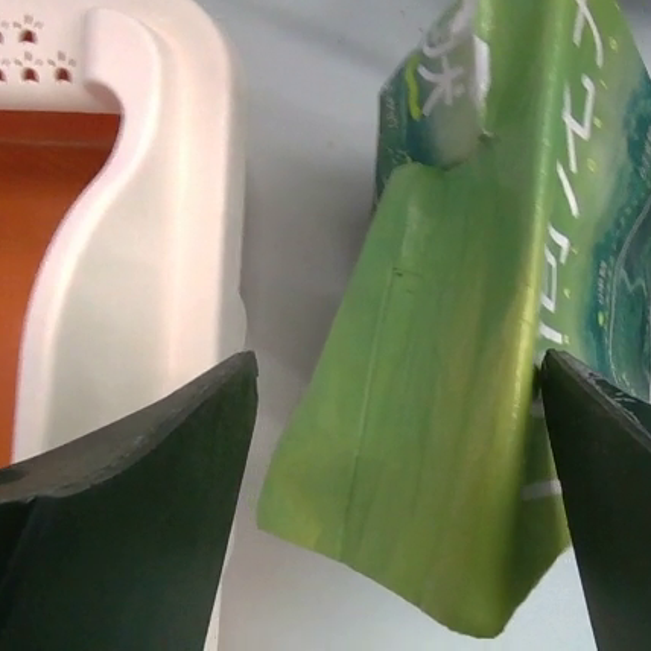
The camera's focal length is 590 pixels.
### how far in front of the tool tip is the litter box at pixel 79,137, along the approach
Approx. 9 in

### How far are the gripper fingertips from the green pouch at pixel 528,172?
Approx. 2 in

